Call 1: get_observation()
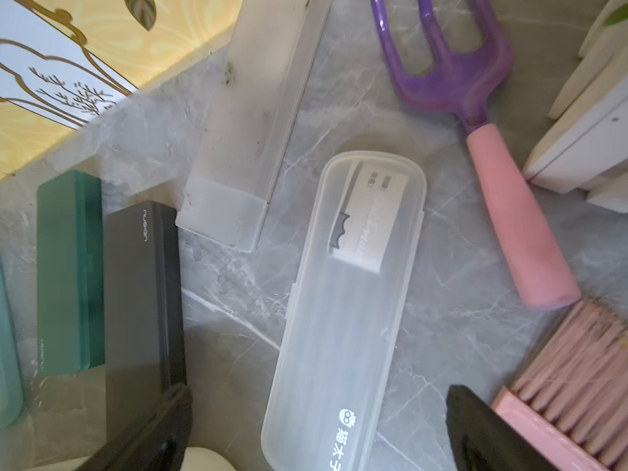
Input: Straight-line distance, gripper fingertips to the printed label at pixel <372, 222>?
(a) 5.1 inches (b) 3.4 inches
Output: (a)
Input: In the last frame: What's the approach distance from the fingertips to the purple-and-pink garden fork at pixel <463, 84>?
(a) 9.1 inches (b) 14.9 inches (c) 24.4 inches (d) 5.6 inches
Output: (d)
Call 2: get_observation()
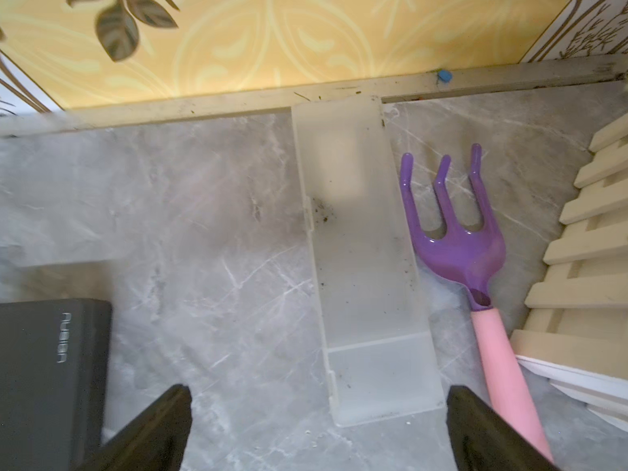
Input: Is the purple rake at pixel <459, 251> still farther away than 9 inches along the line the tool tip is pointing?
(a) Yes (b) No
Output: (b)
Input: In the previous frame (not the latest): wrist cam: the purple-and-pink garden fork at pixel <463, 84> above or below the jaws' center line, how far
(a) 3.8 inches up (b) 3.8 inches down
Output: (a)
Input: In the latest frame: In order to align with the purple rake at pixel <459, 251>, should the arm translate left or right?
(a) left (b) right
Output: (b)
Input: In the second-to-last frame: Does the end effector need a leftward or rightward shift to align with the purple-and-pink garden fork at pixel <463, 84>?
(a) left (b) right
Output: (b)
